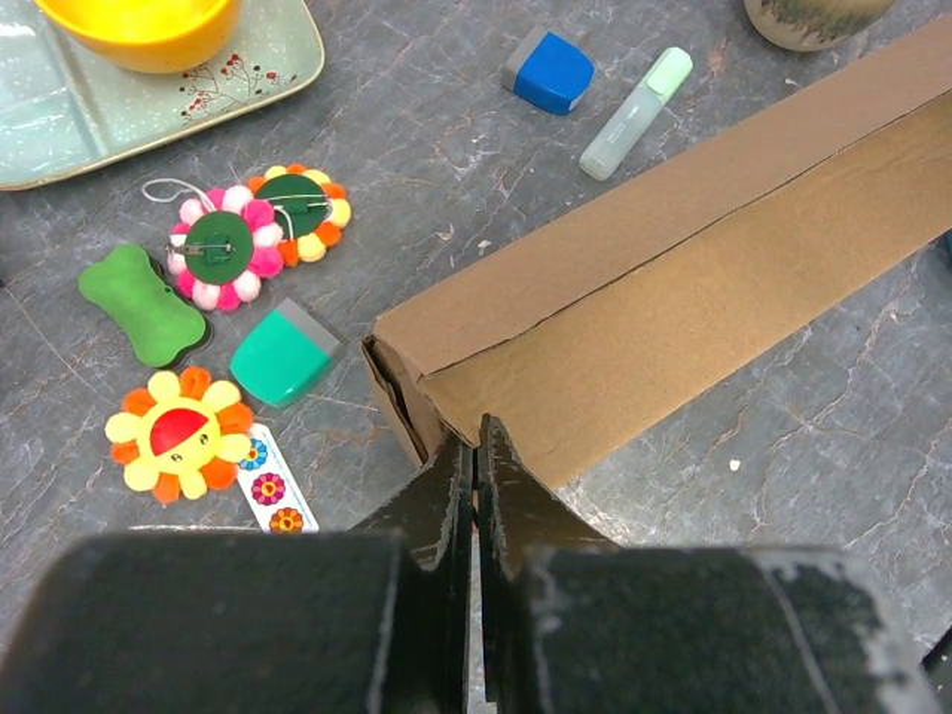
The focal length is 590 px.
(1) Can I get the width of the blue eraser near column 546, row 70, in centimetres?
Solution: Something like 5.2 centimetres.
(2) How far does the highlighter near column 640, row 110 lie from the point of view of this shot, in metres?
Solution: Maybe 0.387 metres.
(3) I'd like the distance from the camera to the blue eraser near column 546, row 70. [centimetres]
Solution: Approximately 38.0 centimetres.
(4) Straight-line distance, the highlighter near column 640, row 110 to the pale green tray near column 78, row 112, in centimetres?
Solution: Just about 35.2 centimetres.
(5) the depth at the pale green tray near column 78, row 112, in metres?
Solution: That's 0.348 metres.
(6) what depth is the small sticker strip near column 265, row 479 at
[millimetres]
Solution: 317 millimetres, roughly.
